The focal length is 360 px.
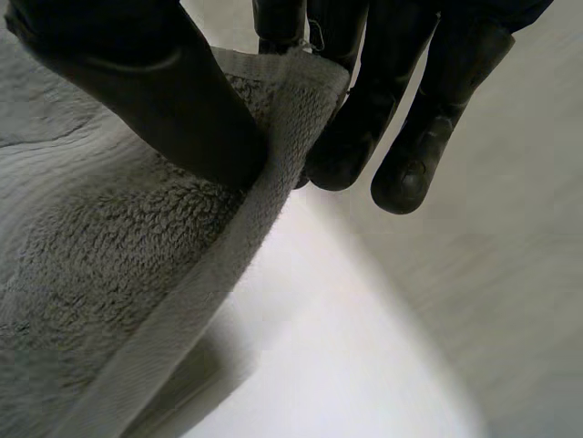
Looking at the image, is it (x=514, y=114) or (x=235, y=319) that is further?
(x=514, y=114)

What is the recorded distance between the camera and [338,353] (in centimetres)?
43.9

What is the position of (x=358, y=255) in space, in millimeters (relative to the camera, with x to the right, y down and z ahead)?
(121, 69, 620)

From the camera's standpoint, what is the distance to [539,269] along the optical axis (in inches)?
19.41

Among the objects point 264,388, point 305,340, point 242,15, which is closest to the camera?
point 264,388

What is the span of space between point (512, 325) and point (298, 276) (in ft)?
1.065

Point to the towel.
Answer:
(110, 275)

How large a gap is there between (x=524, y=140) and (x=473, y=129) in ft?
0.217

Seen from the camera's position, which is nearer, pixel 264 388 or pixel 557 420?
pixel 264 388

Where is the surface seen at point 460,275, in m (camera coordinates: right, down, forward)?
(0.262, 0.090, 0.544)

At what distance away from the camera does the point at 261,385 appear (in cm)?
32.2

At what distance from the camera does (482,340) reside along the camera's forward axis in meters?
0.540

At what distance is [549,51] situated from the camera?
18.07 inches

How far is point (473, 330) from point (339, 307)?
0.717ft

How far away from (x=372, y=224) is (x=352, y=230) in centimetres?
3.6

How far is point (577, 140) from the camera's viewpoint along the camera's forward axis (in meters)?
0.457

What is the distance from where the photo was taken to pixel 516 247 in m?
0.504

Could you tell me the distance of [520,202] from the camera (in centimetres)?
49.5
